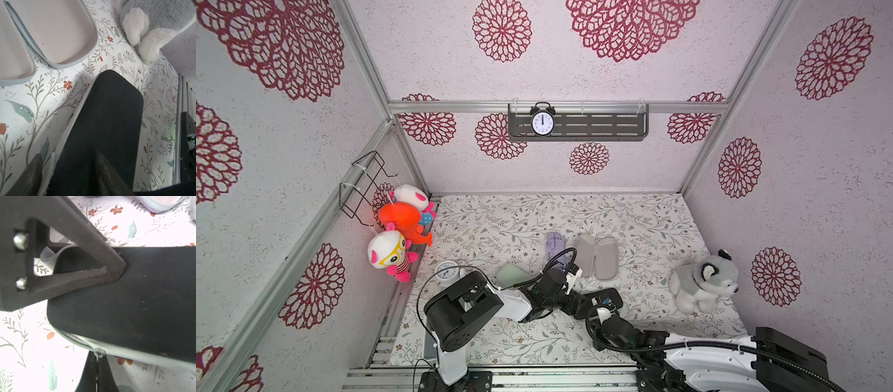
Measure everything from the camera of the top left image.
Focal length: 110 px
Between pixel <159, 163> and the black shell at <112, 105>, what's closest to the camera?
The black shell at <112, 105>

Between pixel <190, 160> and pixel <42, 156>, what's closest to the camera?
Pixel <42, 156>

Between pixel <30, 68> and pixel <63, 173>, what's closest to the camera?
Pixel <63, 173>

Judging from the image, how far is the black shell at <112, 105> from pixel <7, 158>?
120 mm

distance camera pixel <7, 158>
76 mm

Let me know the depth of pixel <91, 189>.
92 mm

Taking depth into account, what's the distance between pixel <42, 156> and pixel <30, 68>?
87 mm

